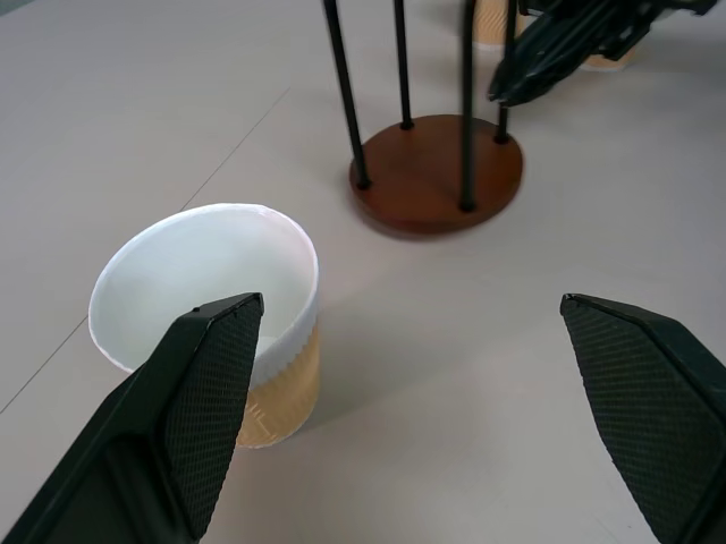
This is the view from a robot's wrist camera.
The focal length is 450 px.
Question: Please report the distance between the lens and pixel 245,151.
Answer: roughly 33.7 cm

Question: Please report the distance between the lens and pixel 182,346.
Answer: roughly 7.1 cm

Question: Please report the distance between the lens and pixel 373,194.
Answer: roughly 28.0 cm

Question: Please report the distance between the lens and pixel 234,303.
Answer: roughly 9.1 cm

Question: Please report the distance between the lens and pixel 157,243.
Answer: roughly 16.4 cm

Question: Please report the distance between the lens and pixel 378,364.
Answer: roughly 22.3 cm

